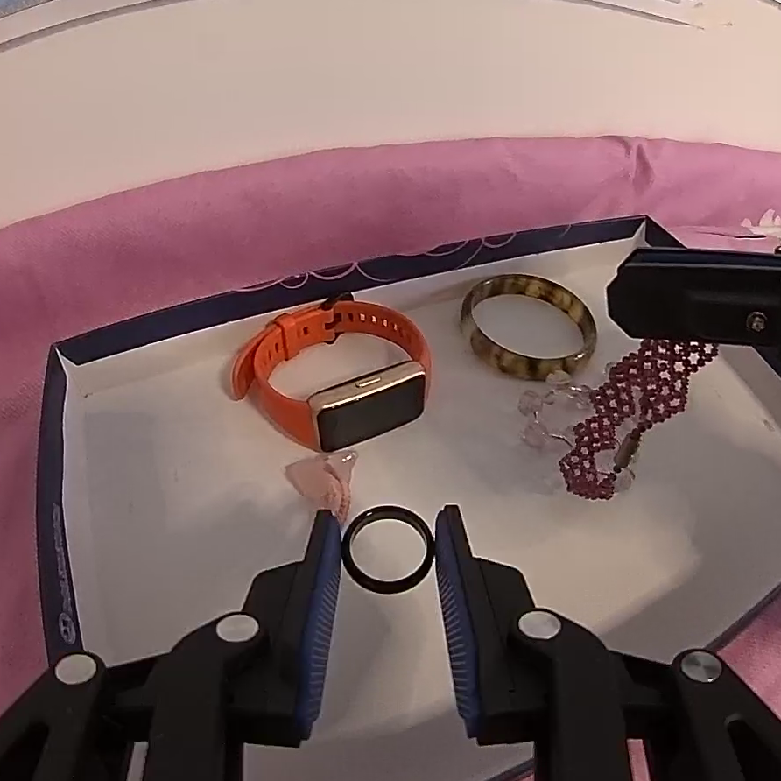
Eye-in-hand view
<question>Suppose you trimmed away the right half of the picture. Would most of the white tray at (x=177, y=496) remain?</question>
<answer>yes</answer>
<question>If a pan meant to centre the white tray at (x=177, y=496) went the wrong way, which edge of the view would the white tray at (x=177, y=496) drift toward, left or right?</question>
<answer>left</answer>
